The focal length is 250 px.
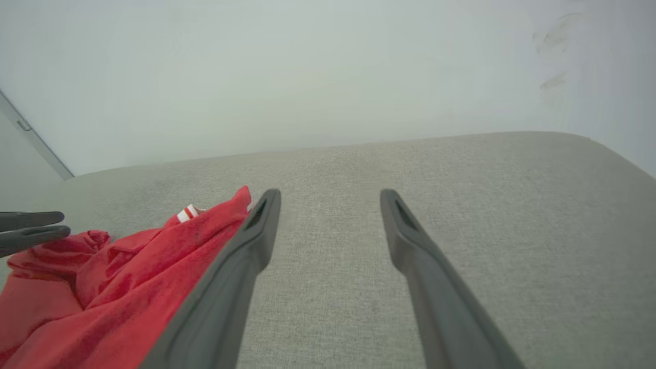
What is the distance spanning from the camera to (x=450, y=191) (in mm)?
295

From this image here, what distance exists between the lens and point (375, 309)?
0.199 m

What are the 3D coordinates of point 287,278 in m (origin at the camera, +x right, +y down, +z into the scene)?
(-0.036, 0.090, 0.233)

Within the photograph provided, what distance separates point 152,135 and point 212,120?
0.200 meters

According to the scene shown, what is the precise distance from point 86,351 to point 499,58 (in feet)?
2.288

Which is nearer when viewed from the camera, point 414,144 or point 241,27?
point 414,144

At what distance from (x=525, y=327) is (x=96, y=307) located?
12.75 inches

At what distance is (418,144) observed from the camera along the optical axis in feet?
1.345

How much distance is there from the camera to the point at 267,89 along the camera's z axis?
57.1cm

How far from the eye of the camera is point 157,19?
51.2 centimetres

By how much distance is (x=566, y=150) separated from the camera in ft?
1.108

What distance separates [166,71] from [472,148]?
66.0cm

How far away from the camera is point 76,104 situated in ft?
2.165

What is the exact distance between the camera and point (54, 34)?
55.1cm

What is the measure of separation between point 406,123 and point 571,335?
18.94 inches

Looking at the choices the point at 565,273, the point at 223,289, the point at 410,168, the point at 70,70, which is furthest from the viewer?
the point at 70,70

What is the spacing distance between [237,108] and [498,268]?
23.44 inches

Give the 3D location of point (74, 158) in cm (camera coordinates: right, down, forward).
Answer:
(-83.1, -7.7, 78.7)

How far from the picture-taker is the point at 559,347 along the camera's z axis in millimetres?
160

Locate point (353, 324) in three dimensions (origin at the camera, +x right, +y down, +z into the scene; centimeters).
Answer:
(2.1, 11.2, 19.3)

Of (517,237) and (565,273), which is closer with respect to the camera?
(565,273)

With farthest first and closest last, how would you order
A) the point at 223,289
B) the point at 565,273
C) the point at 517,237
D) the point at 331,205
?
1. the point at 331,205
2. the point at 517,237
3. the point at 565,273
4. the point at 223,289

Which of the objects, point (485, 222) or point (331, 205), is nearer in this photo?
point (485, 222)
